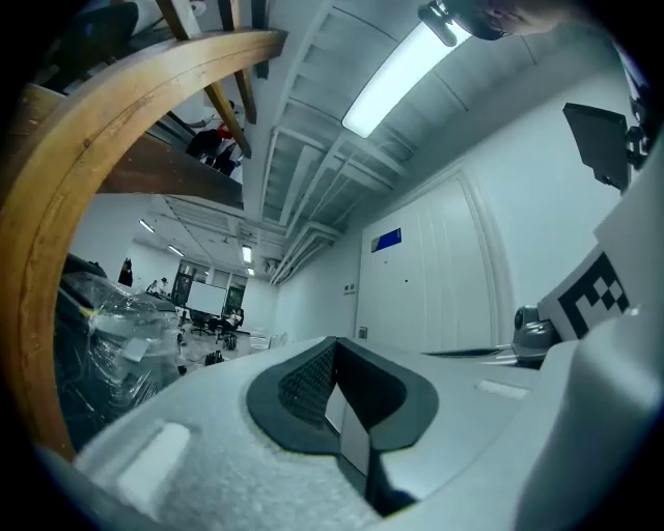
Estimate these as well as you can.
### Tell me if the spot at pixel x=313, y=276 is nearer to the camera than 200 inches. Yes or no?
Yes.

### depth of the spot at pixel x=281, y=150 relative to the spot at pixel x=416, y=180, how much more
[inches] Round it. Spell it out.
Nine inches.

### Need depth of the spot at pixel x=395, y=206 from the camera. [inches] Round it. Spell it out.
Forty-four inches.

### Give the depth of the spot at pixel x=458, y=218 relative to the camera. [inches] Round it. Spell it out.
Twenty-six inches.

